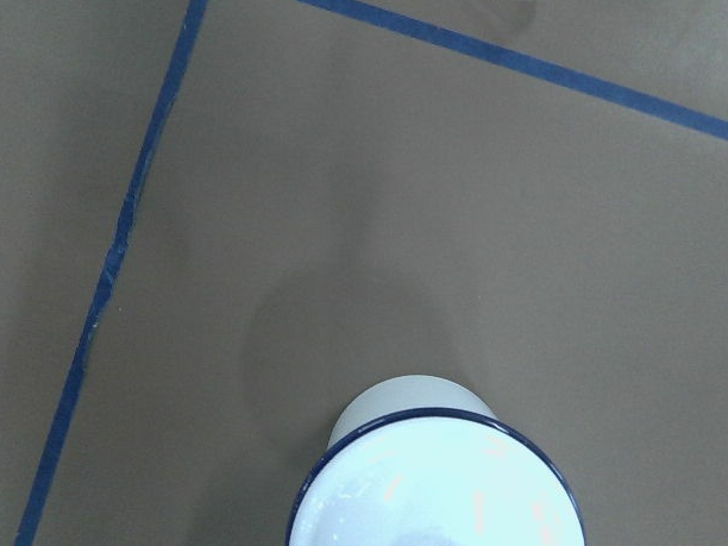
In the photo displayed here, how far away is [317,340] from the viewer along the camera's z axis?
30.0cm

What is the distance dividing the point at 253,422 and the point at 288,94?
17.9 cm

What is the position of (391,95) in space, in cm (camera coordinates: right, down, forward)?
(1.5, -9.5, 29.8)

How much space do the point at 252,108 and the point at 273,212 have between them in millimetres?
57

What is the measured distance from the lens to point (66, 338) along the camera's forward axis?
0.304m

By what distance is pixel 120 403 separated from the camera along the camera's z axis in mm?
303

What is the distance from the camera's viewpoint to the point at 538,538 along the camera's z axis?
0.184 meters

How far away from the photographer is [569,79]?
295 mm

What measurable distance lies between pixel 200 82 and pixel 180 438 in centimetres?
19.4

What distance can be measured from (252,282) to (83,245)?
0.095m

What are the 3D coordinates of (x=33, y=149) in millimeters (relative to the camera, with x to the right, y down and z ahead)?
(-181, -68, 304)

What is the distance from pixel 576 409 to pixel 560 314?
0.171 feet

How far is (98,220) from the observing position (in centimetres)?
30.3

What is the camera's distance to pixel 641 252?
0.965 ft

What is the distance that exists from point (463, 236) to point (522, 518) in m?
0.152

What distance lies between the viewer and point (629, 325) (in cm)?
29.5

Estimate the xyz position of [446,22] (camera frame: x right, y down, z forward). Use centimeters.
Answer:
(4.4, -13.4, 29.7)

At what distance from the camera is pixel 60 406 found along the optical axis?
0.304 metres
